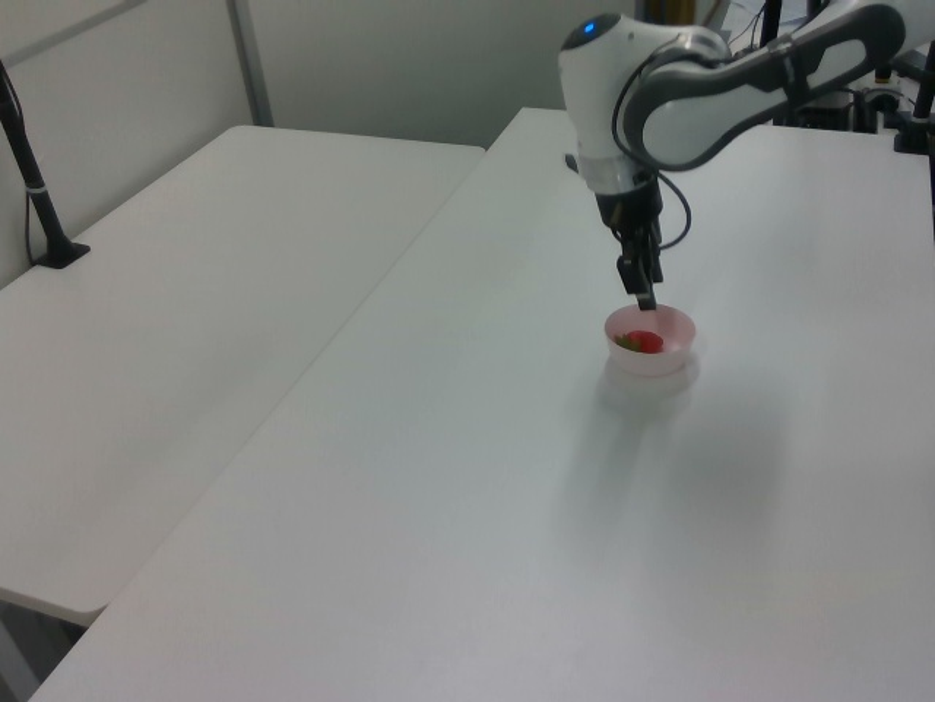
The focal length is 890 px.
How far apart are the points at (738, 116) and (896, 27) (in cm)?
14.9
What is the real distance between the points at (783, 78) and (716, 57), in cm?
10.2
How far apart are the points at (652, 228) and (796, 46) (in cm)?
32.1
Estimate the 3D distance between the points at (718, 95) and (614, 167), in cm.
17.5
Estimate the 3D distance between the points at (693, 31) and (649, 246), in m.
0.25
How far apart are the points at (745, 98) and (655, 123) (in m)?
0.09
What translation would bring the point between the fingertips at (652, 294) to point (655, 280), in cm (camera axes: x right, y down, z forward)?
0.7, -2.0, 1.6
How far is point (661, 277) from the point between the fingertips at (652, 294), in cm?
2.9
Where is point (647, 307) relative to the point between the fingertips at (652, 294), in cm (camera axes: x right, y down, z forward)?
-1.3, 1.9, -3.5
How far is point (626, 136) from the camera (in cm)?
97.5
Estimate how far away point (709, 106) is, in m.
0.84
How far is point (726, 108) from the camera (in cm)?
84.2
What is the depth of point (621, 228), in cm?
105.2
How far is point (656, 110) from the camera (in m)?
0.85
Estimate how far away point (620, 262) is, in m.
1.05
